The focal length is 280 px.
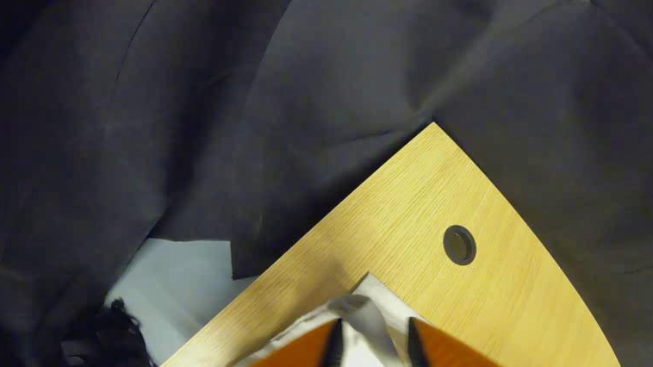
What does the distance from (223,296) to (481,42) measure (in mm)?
979

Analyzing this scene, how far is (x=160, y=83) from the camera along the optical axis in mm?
237

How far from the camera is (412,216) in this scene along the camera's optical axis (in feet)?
0.960

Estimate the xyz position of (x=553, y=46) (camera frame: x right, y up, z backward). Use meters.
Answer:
(0.224, 0.175, -0.176)

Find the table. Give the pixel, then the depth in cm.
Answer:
[506, 294], 27.8 cm

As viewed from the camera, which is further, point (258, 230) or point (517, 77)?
point (258, 230)

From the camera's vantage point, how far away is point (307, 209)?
438mm

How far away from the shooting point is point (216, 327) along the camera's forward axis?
181 millimetres

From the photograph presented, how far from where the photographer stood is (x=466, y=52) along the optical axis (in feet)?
0.723

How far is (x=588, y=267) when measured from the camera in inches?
10.83

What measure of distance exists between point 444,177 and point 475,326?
224mm

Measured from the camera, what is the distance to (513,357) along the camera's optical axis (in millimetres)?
230

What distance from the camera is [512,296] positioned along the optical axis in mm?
278

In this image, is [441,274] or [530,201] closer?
[441,274]

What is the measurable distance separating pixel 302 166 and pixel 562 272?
495mm

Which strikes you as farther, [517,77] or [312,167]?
[312,167]

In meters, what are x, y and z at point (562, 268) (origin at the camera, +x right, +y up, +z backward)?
(0.412, -0.168, -0.329)

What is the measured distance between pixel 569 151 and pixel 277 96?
35.6 centimetres
